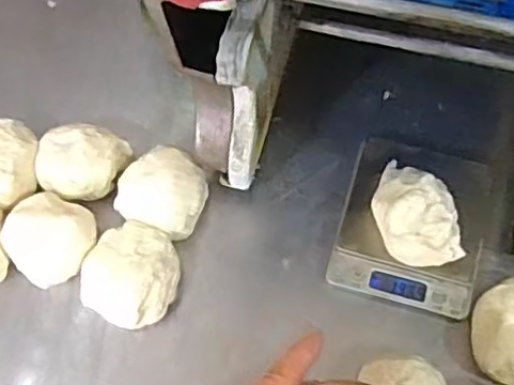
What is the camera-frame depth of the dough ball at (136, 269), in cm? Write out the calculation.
Edges: (130, 221), (130, 330)
Physical size across the view ≈ 8.1 cm
Size in the image = 330 - 221 = 109 px
Focal length ≈ 670 px
Distance = focal length · physical size / size in the image = 670 · 8.1 / 109 = 49.8 cm
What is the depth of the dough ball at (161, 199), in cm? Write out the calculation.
Edges: (121, 174), (203, 210)
Physical size across the view ≈ 7.0 cm
Size in the image = √((203 - 121)² + (210 - 174)²) = 90 px
Distance = focal length · physical size / size in the image = 670 · 7.0 / 90 = 52.1 cm
